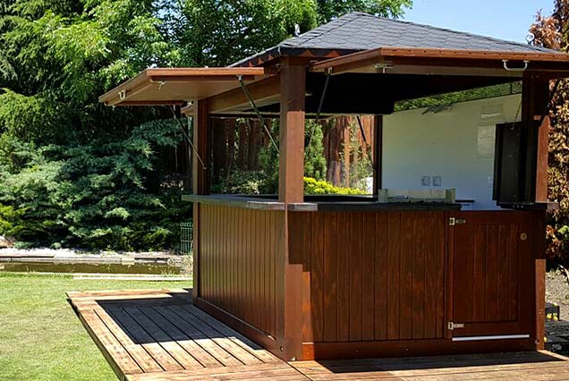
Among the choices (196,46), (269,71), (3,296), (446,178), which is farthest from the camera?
(196,46)

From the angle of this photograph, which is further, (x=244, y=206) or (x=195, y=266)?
(x=195, y=266)

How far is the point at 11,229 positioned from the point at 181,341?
9.52 metres

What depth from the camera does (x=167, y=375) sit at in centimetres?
477

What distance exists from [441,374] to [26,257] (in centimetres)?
999

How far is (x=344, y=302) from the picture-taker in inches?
208

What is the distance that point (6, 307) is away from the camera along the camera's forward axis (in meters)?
7.81

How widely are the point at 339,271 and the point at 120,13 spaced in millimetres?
9799

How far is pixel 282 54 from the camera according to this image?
16.6ft

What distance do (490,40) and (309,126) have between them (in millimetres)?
8156

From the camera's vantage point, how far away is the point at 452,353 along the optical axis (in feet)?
17.9

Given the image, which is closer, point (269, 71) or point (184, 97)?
point (269, 71)

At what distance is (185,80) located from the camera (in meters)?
5.29

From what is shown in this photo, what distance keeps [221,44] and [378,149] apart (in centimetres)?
718

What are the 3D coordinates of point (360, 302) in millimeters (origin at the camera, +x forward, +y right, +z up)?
(5312, 545, -800)

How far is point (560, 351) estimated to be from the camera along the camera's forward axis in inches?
252

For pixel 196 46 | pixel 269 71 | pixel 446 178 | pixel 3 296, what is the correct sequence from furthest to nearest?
pixel 196 46, pixel 3 296, pixel 446 178, pixel 269 71

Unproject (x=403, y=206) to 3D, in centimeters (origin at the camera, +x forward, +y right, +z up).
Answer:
(525, 83, -11)

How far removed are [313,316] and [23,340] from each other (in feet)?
8.77

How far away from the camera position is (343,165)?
1486 cm

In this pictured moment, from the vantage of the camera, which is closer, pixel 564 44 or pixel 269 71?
pixel 269 71

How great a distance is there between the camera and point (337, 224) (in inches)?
207

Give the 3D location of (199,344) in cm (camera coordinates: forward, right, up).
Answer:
(572, -65, -118)
